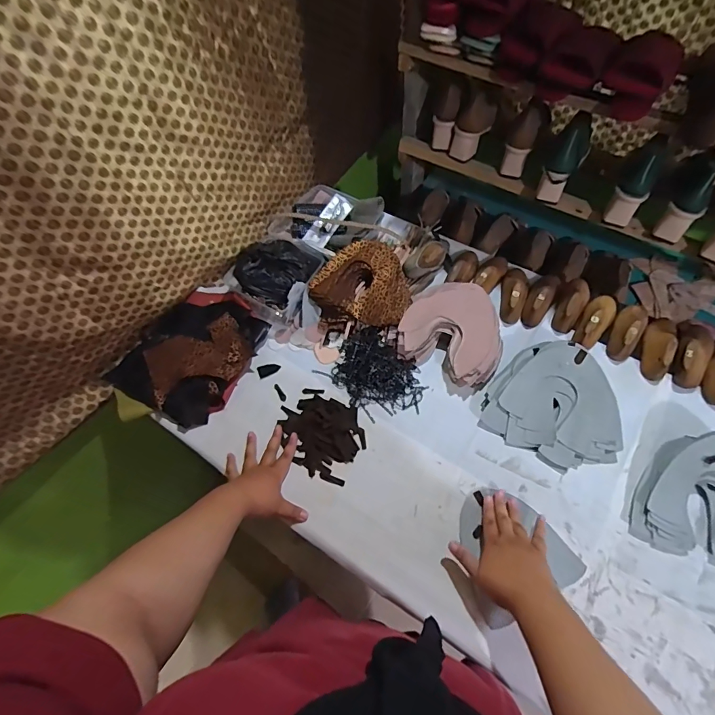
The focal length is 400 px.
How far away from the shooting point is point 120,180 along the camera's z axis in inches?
25.08

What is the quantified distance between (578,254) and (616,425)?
0.434 meters

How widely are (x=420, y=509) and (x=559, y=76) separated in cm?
73.4

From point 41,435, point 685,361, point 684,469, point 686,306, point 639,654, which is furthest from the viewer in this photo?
point 686,306

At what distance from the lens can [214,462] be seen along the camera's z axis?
68.8 cm

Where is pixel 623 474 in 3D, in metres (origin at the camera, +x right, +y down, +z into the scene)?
(0.431, 0.189, 0.649)

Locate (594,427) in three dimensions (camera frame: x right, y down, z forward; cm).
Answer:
(39.3, 11.6, 66.5)

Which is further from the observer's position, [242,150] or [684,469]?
[242,150]

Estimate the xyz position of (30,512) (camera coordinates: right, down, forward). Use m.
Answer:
(-0.711, 0.337, 0.882)

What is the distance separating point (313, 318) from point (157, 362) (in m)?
0.306

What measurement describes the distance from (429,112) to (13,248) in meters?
0.902

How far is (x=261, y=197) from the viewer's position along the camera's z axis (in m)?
0.893

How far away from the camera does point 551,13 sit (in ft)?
2.212

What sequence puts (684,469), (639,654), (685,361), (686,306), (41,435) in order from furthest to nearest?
(686,306)
(41,435)
(685,361)
(684,469)
(639,654)

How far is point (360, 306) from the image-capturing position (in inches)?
30.40

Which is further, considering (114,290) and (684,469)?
(114,290)

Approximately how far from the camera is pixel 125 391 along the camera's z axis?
787mm

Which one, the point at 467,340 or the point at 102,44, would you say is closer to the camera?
the point at 102,44

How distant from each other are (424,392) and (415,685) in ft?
1.671

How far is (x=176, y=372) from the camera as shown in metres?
0.750

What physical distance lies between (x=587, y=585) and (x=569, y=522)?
8.4 centimetres

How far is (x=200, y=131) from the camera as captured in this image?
2.317 feet

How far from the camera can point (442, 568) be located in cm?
59.1
